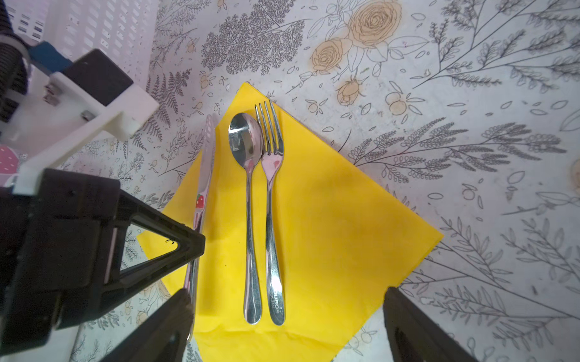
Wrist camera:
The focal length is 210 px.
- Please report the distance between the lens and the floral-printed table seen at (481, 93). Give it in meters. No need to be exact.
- approximately 0.13 m
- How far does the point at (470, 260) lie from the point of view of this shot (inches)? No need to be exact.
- approximately 5 in
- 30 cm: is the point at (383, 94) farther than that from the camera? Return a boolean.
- false
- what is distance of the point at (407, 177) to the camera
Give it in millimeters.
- approximately 143 mm
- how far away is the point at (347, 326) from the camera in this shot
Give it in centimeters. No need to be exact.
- approximately 14 cm
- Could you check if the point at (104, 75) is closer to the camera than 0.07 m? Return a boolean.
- false
